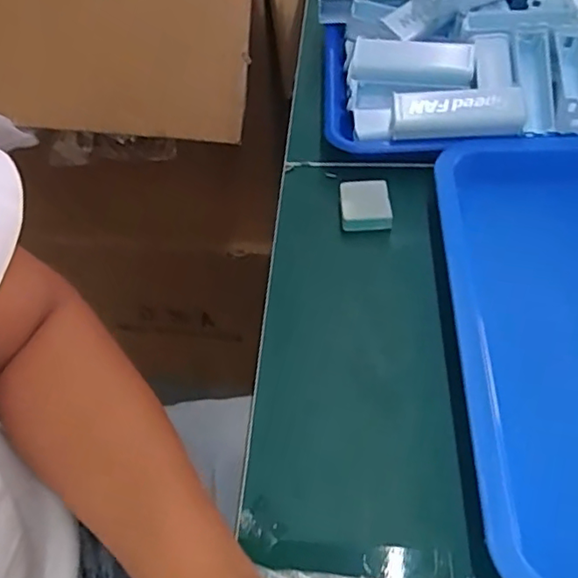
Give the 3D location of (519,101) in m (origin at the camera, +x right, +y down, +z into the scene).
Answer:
(0.180, -0.146, 0.461)

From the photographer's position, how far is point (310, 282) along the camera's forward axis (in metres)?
0.45

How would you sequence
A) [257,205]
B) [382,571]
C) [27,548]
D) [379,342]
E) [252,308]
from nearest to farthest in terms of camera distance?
[382,571] < [27,548] < [379,342] < [257,205] < [252,308]

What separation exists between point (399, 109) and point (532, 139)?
10.8 centimetres

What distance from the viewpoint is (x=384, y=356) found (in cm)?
40.4

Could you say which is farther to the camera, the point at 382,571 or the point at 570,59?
the point at 570,59

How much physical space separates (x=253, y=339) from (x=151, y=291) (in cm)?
20.8

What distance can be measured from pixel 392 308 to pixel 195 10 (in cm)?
34.0

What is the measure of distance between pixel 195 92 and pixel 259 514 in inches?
15.68

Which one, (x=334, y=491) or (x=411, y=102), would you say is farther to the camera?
(x=411, y=102)

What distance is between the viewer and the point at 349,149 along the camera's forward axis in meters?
0.49

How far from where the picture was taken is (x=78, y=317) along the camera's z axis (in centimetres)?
36.7

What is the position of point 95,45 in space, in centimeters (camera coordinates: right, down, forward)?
(-18.4, -23.1, 56.0)

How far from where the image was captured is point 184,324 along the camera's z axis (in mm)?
1089

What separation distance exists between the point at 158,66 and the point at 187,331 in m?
0.66

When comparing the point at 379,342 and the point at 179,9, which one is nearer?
the point at 379,342

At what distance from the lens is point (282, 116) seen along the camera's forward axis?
693 millimetres

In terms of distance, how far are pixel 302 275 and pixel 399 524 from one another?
0.652 feet

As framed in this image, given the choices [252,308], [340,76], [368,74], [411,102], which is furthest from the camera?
[252,308]

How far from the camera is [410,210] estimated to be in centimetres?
45.7

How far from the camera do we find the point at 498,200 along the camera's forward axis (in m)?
0.47

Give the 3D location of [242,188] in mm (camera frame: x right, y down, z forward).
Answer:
(-62, -133, 788)

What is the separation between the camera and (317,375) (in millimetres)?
404
